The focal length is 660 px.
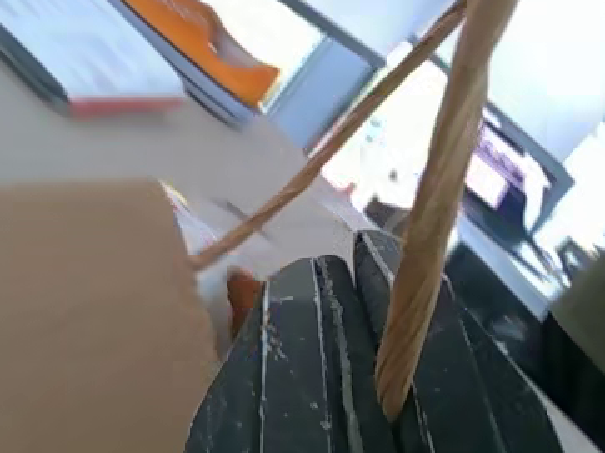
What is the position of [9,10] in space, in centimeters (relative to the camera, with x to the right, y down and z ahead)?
(-22.6, -16.7, 49.8)

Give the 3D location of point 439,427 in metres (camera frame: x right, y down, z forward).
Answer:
(0.012, 0.018, 0.059)

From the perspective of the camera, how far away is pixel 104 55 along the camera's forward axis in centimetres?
54.1

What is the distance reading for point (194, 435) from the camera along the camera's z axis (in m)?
0.061

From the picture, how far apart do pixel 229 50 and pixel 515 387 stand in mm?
739

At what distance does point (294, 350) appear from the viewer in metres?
0.067

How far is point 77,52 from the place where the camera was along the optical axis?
1.695 ft

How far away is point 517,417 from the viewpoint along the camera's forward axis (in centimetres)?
6.1

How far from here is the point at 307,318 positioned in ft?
0.235

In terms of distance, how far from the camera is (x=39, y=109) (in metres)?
0.459

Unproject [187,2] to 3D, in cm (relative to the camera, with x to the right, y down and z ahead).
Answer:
(-13.3, -26.0, 75.9)

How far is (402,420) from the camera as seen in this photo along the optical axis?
0.197 feet

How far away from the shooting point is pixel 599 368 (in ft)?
3.204

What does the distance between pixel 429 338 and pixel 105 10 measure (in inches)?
24.30
